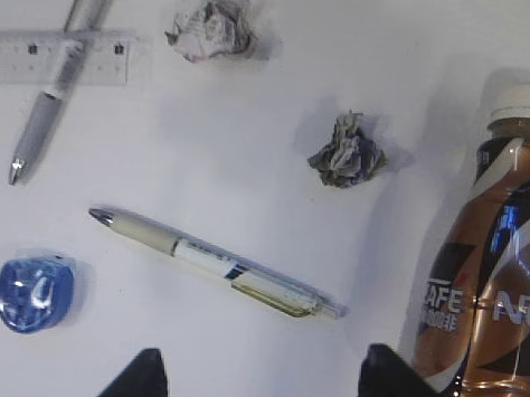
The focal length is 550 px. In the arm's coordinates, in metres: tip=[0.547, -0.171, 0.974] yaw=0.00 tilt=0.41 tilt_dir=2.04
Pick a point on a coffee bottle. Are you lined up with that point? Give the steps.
Coffee bottle: at (491, 318)
Going straight down, the gripper lands at: (315, 271)
Gap right in the picture ~ 0.078 m
Gap up in the picture ~ -0.012 m
Picture right, in the arm's axes = (cos(yaw), sin(yaw)) = (cos(0.00), sin(0.00)) = (1.000, 0.000)
Picture up, in the arm's axes = (-sin(yaw), cos(yaw)) = (0.000, 1.000)
Move = gap right * picture right + gap up * picture up = 0.078 * (1.000, 0.000) + (-0.012) * (0.000, 1.000) = (0.078, -0.012) m
Target = tip + move = (0.547, -0.171) + (0.078, -0.012) = (0.625, -0.183) m
Distance to move = sqrt(0.078**2 + (-0.012)**2) = 0.079 m
Lined up (within 0.02 m)? 0.079 >= 0.02, so no
